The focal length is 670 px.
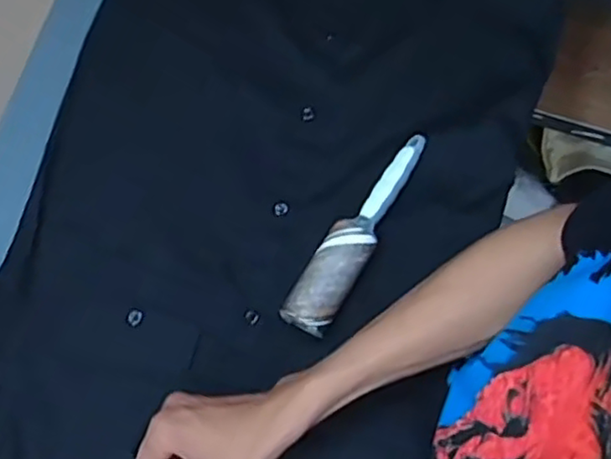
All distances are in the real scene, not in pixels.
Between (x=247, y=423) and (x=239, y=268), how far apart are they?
0.581 ft

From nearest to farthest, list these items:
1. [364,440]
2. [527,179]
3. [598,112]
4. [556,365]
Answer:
[556,365], [364,440], [598,112], [527,179]

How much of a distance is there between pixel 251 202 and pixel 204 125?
0.102 m

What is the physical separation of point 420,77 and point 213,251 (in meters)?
0.280

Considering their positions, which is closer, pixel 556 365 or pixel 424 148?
pixel 556 365

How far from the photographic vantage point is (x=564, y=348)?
1.301ft

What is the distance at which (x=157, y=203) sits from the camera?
0.683 meters

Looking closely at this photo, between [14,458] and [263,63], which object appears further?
[263,63]

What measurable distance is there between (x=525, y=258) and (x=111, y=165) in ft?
1.396

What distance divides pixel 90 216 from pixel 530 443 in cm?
46.8

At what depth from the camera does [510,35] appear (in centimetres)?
72.9

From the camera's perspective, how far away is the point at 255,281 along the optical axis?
25.55 inches

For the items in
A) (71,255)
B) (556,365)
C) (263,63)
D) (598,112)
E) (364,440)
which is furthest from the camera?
(598,112)

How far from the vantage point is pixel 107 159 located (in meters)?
0.694

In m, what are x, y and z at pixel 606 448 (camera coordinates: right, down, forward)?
(0.150, 0.110, 0.324)

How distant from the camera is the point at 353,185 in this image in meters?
0.672

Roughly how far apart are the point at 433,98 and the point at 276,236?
21.8 centimetres

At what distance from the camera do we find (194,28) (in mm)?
746

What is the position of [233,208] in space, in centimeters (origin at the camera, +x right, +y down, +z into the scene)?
(-7.1, -2.1, 67.3)

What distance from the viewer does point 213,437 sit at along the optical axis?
515 mm

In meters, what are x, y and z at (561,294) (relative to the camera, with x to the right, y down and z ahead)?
(0.164, 0.042, 0.420)

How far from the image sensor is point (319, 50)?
2.400 feet

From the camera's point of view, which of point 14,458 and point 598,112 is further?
point 598,112
